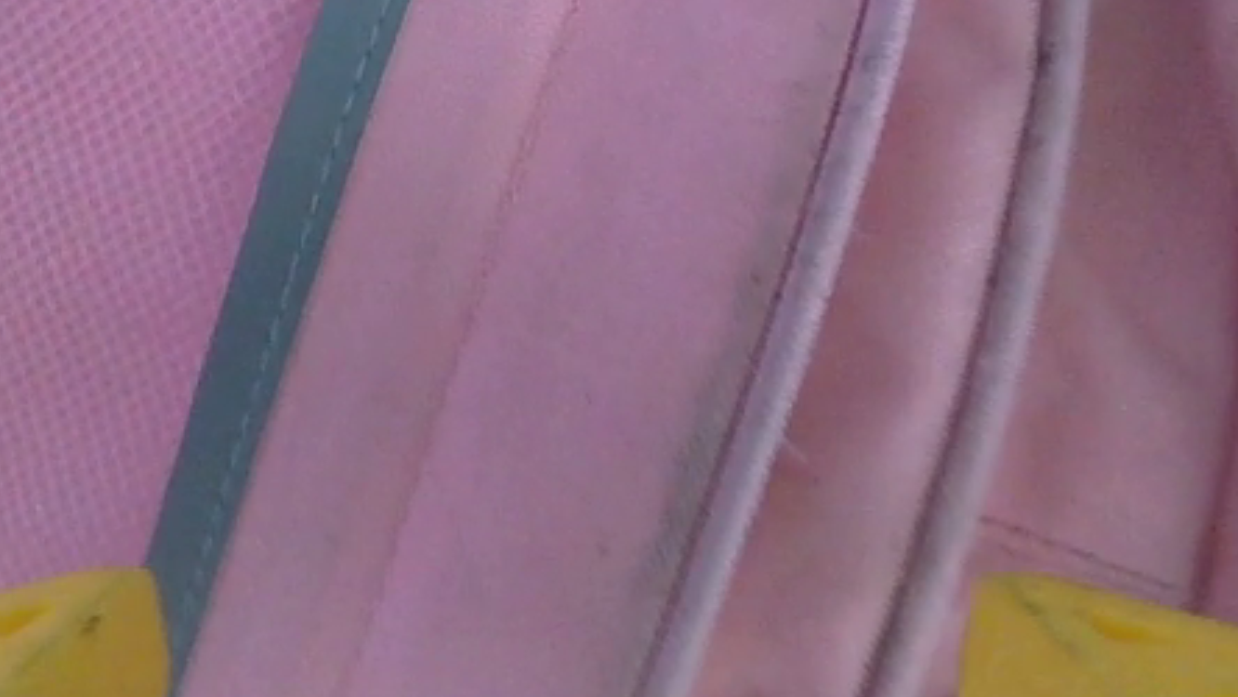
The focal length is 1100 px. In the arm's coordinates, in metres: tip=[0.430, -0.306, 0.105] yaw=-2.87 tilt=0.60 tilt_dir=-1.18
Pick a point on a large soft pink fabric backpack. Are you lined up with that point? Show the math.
Large soft pink fabric backpack: at (815, 138)
Where the gripper would land if lowered vertically: (575, 515)
Gap right in the picture ≈ 0.024 m
Gap up in the picture ≈ 0.039 m
Picture right, in the arm's axes = (cos(yaw), sin(yaw)) = (cos(-2.87), sin(-2.87)) = (-0.963, -0.268)
Picture up, in the arm's axes = (-sin(yaw), cos(yaw)) = (0.268, -0.963)
Move = gap right · picture right + gap up · picture up = 0.024 · (-0.963, -0.268) + 0.039 · (0.268, -0.963) = (-0.013, -0.044) m
Goal = tip + move = (0.430, -0.306) + (-0.013, -0.044) = (0.417, -0.350) m
Length of the move = √((-0.013)² + (-0.044)²) = 0.046 m
Lined up (within 0.02 m)? 0.046 ≥ 0.02, so no
